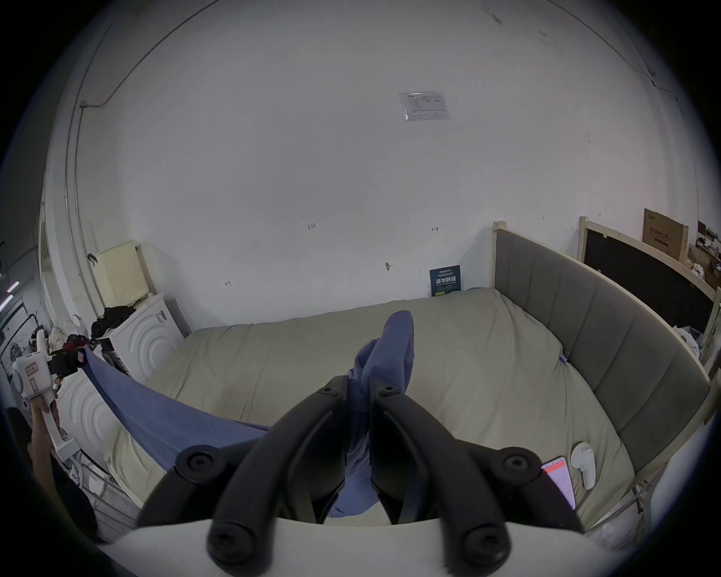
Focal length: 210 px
Question: Depth reading at pixel (507, 294)? Use m. Return JSON.
Answer: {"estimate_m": 0.857}

Question: Depth reading at pixel (252, 216)? Use m. Return JSON.
Answer: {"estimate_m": 1.009}

Question: Depth reading at pixel (455, 285)? Use m. Return JSON.
Answer: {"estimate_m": 1.128}

Question: Depth reading at pixel (281, 286)? Use m. Return JSON.
Answer: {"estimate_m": 1.166}

